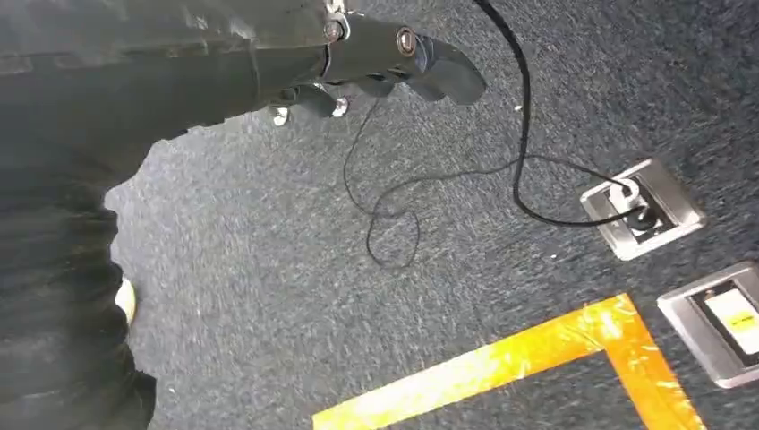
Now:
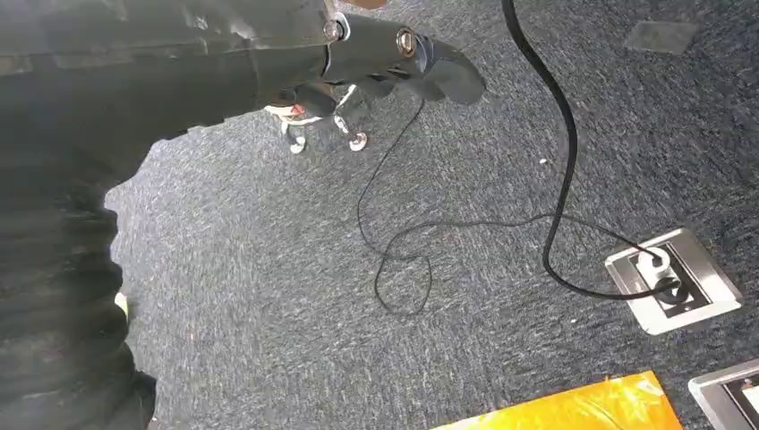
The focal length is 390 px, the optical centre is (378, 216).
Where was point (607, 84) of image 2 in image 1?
[576, 25]
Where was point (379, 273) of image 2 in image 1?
[370, 232]
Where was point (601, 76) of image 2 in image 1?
[571, 17]
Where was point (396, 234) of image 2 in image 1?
[383, 193]
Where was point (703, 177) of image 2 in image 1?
[669, 108]
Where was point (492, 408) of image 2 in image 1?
[483, 343]
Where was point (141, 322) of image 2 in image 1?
[149, 303]
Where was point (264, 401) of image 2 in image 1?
[273, 363]
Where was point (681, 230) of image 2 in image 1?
[650, 161]
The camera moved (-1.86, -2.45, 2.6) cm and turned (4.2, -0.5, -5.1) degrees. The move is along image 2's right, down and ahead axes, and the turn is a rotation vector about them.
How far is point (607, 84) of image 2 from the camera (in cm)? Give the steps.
Same point in image 1: (576, 25)
Lens distortion: small
Without the rotation = (576, 25) rotated by (-4.2, 0.5, 5.1) degrees = (589, 76)
Parallax in x = 589 - 607 = -18 px
Pixels from centre = 589 - 378 = 211 px
Depth = (focal length × move right - pixels from centre × move ahead) / parallax = (390 × (-1.86) - 211 × 2.6) / (-18) = (-725.4 - 548.6) / (-18) = -1274 / (-18) = 70.8 cm
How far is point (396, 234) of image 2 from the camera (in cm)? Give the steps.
Same point in image 1: (383, 193)
Lens distortion: small
Without the rotation = (383, 193) rotated by (-4.2, 0.5, 5.1) degrees = (387, 222)
Parallax in y = 222 - 234 = -12 px
Pixels from centre = 222 - 216 = 6 px
Depth = (focal length × move down - pixels from centre × move ahead) / parallax = (390 × (-2.45) - 6 × 2.6) / (-12) = (-955.5 - 15.6) / (-12) = -971.1 / (-12) = 80.9 cm
